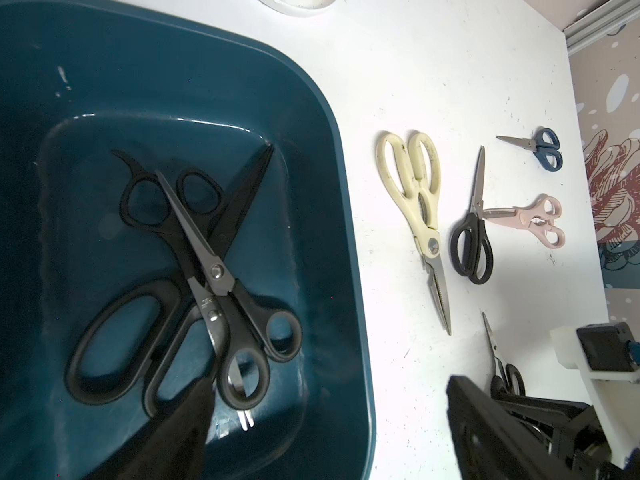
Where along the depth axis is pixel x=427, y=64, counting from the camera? 314 millimeters
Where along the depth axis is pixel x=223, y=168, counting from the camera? 189 millimeters
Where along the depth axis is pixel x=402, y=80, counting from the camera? 291 millimeters
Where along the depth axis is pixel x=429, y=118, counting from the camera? 305 millimeters
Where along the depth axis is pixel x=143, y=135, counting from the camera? 168 millimeters
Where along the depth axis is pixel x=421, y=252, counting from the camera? 270 millimeters
